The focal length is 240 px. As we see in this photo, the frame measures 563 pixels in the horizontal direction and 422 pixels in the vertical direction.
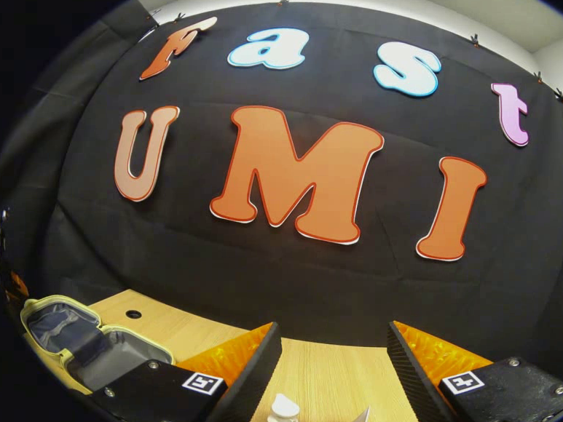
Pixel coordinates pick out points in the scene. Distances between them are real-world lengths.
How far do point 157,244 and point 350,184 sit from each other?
0.552m

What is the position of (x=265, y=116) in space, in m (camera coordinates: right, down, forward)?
(-0.047, -0.254, 0.510)

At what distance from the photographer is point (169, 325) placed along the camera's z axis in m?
0.557

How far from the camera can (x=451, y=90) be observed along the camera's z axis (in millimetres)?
425

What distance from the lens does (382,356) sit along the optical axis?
527mm

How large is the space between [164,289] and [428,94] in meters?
0.986

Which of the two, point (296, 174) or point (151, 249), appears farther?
point (151, 249)

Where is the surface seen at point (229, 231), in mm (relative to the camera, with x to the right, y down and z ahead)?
(-130, 56, 561)

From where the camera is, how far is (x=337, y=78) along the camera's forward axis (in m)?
0.478

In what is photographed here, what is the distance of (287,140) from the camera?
0.507 m

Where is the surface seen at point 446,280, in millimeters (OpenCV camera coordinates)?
(442, 215, 488)

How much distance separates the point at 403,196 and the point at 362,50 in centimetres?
47.3

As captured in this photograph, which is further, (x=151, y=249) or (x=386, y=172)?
(x=151, y=249)

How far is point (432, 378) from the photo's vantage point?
5.5cm

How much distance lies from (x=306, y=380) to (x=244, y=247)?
0.413 meters

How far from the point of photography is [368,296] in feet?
1.750

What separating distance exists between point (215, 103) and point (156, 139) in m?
0.192

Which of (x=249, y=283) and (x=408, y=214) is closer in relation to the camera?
(x=408, y=214)

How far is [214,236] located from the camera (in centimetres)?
57.0

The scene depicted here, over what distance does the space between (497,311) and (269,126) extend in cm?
97.9

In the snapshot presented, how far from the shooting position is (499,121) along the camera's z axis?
403mm
